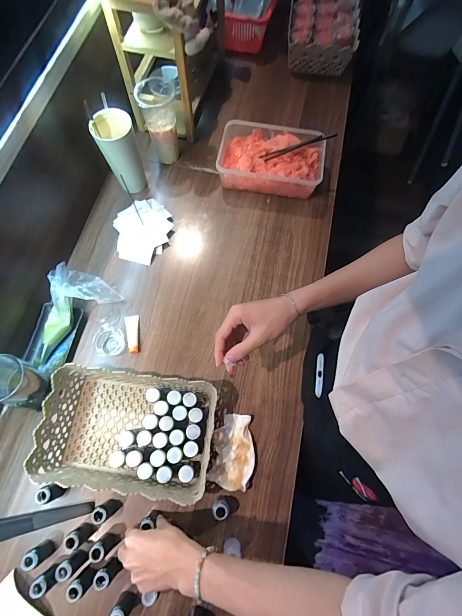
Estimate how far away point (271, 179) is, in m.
0.731
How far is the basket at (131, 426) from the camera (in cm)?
57.2
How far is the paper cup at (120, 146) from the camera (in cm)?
70.4
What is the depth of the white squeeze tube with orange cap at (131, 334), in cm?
66.5
